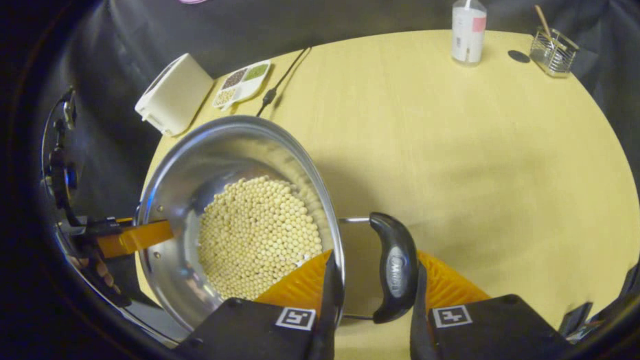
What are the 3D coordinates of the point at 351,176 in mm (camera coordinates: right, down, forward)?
(44, -5, 306)

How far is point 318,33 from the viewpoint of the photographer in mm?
447

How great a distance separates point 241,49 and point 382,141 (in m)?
0.498

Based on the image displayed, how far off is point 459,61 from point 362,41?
252mm

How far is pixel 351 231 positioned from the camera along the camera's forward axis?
0.863 feet

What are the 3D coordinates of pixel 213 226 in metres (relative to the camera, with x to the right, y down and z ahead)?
(-0.138, 0.068, 0.254)

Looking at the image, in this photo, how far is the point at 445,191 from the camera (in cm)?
24.6

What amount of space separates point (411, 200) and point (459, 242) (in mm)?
88

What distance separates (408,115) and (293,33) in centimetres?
40.5

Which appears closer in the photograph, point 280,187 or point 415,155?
point 280,187

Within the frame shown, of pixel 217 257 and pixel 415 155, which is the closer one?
pixel 217 257

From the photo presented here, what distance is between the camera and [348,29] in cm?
42.6

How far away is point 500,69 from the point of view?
0.892 feet

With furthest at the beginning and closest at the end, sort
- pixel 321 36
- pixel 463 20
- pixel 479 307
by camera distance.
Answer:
1. pixel 321 36
2. pixel 463 20
3. pixel 479 307

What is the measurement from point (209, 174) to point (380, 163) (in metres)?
0.227

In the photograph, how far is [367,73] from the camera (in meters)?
0.380

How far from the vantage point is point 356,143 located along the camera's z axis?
324mm

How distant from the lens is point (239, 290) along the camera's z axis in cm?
21.4

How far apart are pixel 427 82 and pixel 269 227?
14.32 inches

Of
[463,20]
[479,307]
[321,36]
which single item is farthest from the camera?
[321,36]

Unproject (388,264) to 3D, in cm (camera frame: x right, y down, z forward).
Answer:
(3.6, 5.4, 11.1)

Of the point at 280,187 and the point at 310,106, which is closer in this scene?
the point at 280,187

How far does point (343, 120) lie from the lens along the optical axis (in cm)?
35.0
